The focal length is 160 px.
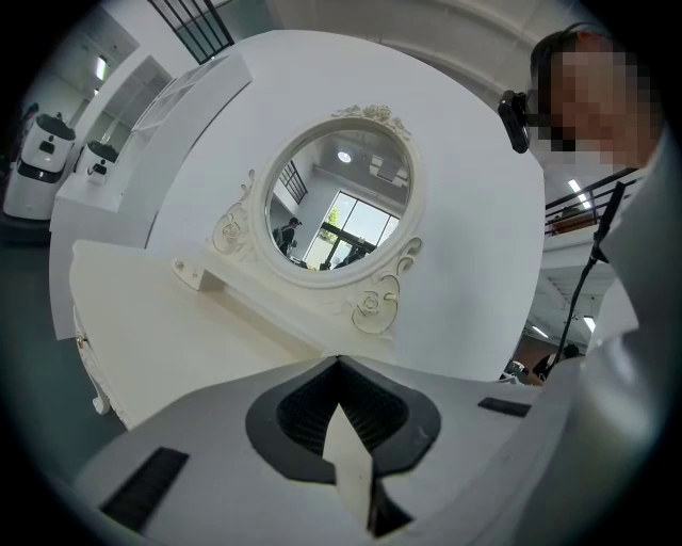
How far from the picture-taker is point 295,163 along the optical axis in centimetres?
52.2

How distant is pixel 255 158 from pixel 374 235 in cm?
59.0

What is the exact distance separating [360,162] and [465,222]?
0.426 m

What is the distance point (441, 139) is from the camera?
1.589 feet

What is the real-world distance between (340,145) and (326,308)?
0.590 meters

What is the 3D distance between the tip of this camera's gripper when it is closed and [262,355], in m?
0.299

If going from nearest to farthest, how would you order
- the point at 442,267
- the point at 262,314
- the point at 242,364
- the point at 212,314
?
the point at 242,364 < the point at 212,314 < the point at 262,314 < the point at 442,267

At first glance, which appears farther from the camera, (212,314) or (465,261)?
(465,261)

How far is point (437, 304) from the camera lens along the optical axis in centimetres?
46.6

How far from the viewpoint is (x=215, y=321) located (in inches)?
12.58

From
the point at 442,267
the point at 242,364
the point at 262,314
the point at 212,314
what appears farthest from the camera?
the point at 442,267

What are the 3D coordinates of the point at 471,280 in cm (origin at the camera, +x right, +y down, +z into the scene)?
(44.5, 2.7, 45.8)

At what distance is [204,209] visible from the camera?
558mm

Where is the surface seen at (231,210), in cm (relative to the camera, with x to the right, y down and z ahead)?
(-38.0, -21.9, 48.1)

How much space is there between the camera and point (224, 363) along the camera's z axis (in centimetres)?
23.3

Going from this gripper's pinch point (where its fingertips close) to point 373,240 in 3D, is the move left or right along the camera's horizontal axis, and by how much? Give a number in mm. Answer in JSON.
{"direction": "right", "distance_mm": 92}

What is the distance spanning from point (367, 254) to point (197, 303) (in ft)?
1.569

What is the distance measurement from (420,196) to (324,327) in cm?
47.1

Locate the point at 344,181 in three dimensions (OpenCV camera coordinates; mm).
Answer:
(15, -314, 509)

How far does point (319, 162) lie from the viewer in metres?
0.519

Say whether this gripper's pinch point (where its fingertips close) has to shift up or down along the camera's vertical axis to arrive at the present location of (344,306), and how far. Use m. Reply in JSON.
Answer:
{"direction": "down", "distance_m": 0.042}

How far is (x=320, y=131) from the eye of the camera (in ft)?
1.614

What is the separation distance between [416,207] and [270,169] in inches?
19.42

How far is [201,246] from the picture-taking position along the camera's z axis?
518 millimetres

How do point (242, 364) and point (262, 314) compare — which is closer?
point (242, 364)

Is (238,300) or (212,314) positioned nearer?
(212,314)

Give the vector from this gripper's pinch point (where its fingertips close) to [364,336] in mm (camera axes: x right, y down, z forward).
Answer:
(61, 126, 323)
